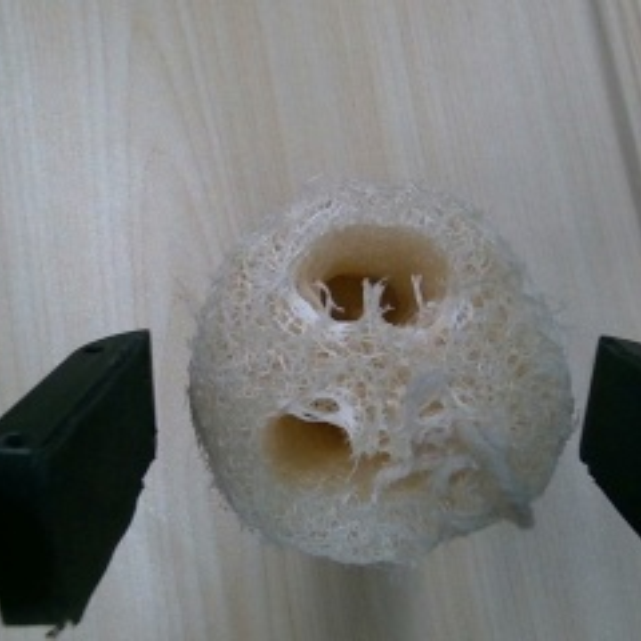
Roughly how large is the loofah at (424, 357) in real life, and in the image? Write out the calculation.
Actual size: about 5.9 cm
Opposite edges: (195, 428), (552, 318)
Size in pixels = sqrt((552 - 195)^2 + (428 - 318)^2) = 374 px
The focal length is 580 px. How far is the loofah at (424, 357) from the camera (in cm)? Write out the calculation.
Distance = focal length * actual size / size in pixels = 580 * 5.9 / 374 = 9.1 cm
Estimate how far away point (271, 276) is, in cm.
9.5
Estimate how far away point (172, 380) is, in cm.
16.9
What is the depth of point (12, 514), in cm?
6.3
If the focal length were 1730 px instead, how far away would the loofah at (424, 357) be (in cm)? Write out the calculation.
Distance = focal length * actual size / size in pixels = 1730 * 5.9 / 374 = 27.3 cm
